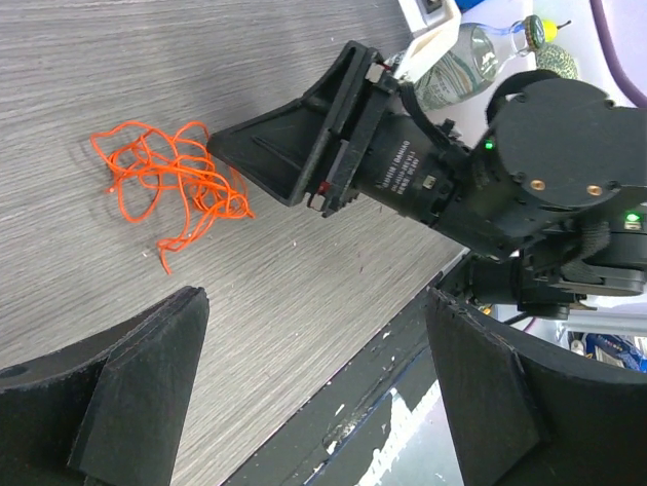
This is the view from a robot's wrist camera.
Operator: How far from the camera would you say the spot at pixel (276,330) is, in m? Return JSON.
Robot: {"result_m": 0.331}
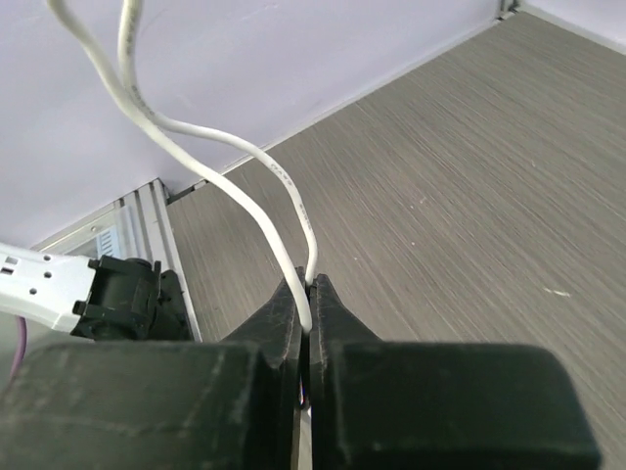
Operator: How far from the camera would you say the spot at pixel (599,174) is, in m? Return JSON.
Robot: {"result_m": 0.448}
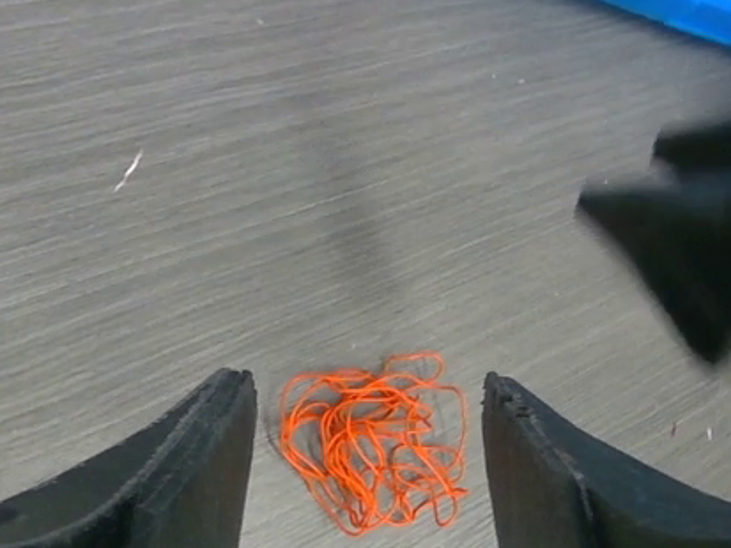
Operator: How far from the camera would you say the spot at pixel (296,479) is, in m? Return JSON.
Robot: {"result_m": 0.357}
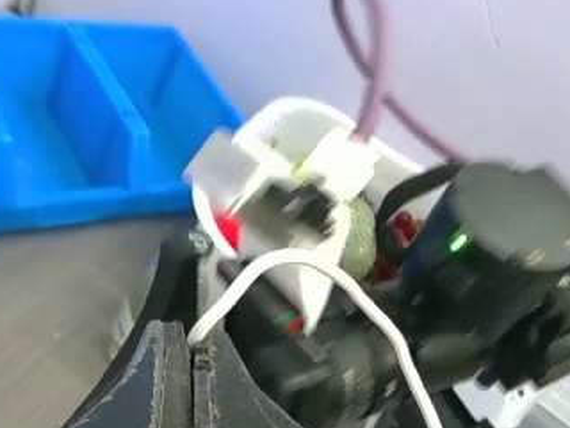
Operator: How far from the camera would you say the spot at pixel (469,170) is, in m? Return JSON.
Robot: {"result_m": 0.295}
